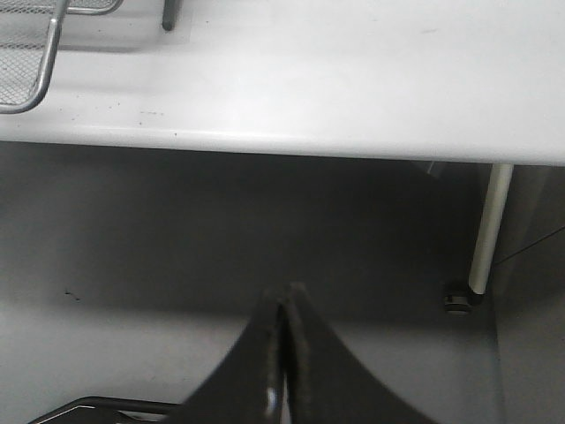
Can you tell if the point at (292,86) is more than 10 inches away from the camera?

Yes.

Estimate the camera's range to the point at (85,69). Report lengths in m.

0.40 meters.

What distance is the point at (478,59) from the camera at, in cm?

39 centimeters.

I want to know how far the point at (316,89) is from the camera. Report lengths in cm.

39 centimeters.

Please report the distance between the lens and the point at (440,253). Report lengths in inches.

41 inches.

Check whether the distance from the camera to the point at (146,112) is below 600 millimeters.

Yes.

